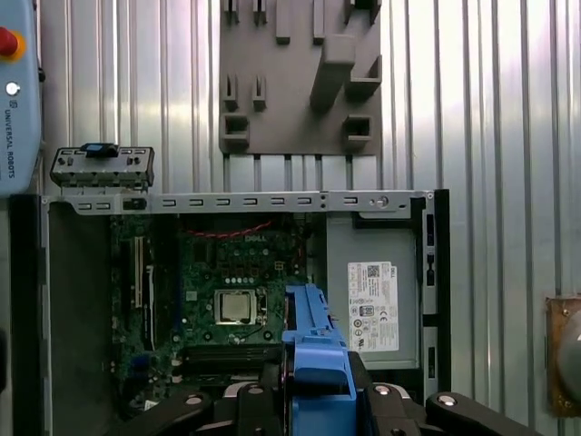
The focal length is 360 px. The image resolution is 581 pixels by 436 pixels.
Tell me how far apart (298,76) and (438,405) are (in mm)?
430

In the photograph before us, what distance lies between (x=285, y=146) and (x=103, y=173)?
217 mm

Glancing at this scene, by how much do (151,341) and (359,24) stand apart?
458 mm

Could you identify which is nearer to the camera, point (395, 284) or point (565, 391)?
point (395, 284)

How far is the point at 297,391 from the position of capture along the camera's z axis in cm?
11.7

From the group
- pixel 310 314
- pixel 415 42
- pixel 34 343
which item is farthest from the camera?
pixel 415 42

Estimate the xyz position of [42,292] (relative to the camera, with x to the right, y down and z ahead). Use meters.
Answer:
(-0.205, 0.058, 0.293)

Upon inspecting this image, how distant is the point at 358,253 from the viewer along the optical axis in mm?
310

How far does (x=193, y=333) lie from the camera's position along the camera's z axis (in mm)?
445

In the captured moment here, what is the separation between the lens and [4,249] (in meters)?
0.458

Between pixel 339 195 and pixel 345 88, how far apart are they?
0.700 ft

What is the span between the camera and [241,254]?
1.462 feet

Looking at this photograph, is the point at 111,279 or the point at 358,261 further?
the point at 111,279

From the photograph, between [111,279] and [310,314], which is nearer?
[310,314]

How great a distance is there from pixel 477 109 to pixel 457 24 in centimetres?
11.6

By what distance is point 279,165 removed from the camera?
46.5 cm

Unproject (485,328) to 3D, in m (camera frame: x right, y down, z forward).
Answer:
(0.260, 0.141, 0.476)

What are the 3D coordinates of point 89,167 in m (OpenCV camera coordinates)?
(-0.185, -0.050, 0.327)

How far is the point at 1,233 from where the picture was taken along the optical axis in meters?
0.457

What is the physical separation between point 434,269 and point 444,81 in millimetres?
297

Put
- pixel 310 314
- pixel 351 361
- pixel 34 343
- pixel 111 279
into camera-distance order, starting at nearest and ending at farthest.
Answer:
pixel 351 361 < pixel 310 314 < pixel 34 343 < pixel 111 279

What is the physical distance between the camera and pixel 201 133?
0.464 meters

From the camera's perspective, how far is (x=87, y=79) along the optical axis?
461 millimetres
